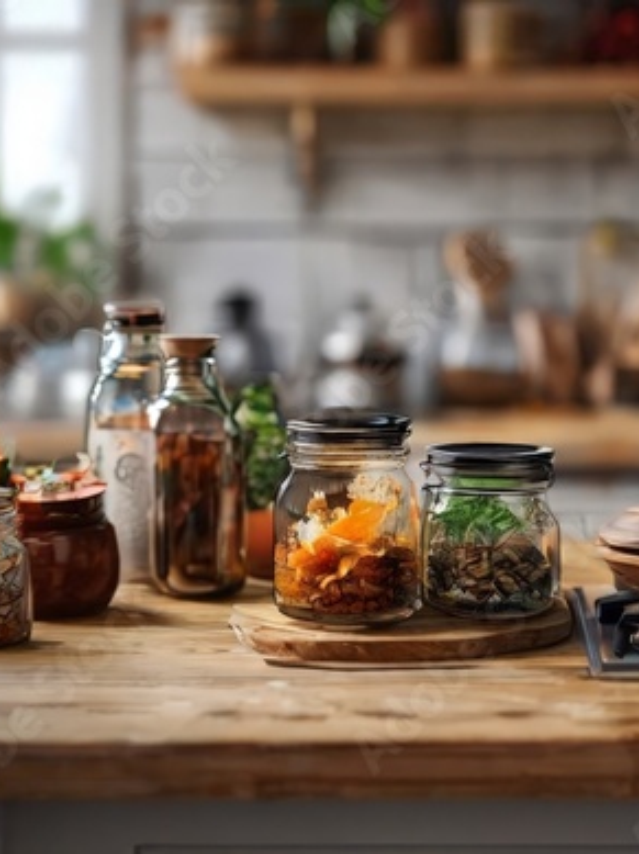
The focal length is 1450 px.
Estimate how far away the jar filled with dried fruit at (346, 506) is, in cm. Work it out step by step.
Endpoints: (343, 411), (344, 626)
Real size: about 18.6 cm
Size in the image = sqrt((344 - 343)^2 + (626 - 411)^2) = 215 px
Depth = focal length * real size / size in the image = 1450 * 18.6 / 215 = 125.4 cm
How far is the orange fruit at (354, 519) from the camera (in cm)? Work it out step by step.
Endpoints: (333, 520), (379, 535)
Real size: about 4.0 cm
Size in the image = sqrt((379 - 333)^2 + (535 - 520)^2) = 48 px
Depth = focal length * real size / size in the image = 1450 * 4.0 / 48 = 120.8 cm
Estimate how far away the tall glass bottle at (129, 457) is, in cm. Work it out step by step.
Endpoints: (140, 300), (120, 577)
Real size: about 28.9 cm
Size in the image = sqrt((140 - 120)^2 + (577 - 300)^2) = 278 px
Depth = focal length * real size / size in the image = 1450 * 28.9 / 278 = 150.7 cm
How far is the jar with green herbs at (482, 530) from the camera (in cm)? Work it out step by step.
Endpoints: (494, 443), (494, 618)
Real size: about 15.3 cm
Size in the image = 618 - 443 = 175 px
Depth = focal length * real size / size in the image = 1450 * 15.3 / 175 = 126.8 cm
